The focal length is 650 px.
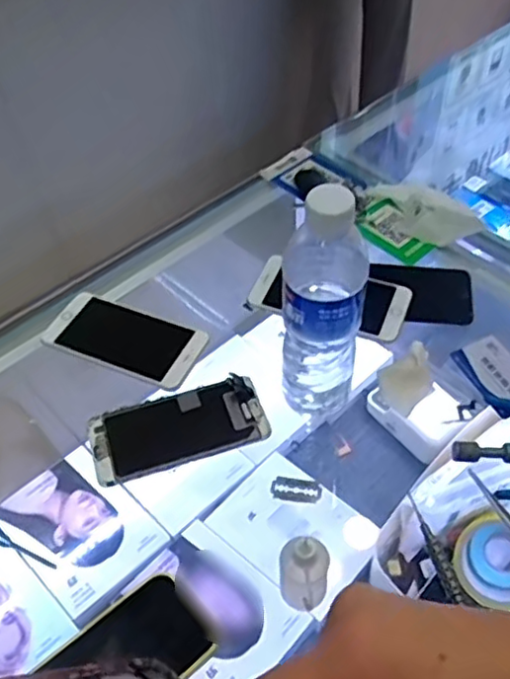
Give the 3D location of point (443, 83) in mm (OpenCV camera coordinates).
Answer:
(726, -985, 2532)

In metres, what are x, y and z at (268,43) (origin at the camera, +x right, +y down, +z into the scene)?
(0.039, -0.823, 1.861)

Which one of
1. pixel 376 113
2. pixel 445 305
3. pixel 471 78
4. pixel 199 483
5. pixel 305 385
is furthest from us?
pixel 471 78

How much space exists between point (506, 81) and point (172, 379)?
2393 millimetres

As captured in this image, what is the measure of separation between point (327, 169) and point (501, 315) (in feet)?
0.91

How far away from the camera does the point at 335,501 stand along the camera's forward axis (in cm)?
75.9

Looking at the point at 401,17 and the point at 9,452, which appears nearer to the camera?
the point at 9,452

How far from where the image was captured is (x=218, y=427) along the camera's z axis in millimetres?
574

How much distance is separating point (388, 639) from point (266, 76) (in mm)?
1936

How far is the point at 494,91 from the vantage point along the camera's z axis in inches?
98.89

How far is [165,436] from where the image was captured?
1.870ft

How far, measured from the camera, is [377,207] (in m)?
0.75

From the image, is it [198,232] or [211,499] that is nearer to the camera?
[211,499]

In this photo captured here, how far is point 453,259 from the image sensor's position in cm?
71.1

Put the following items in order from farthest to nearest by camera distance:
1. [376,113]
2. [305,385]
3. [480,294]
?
1. [376,113]
2. [480,294]
3. [305,385]

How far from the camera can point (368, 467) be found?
834mm

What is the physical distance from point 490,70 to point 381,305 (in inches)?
87.77

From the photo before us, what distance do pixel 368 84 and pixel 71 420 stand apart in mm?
1570

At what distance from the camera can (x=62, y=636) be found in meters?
0.67

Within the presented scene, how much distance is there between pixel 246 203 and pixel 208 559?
43.5cm

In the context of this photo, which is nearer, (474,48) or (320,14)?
(320,14)

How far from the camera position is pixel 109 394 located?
2.828 feet

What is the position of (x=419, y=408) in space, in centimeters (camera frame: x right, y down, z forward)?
(22.6, 9.4, 87.5)
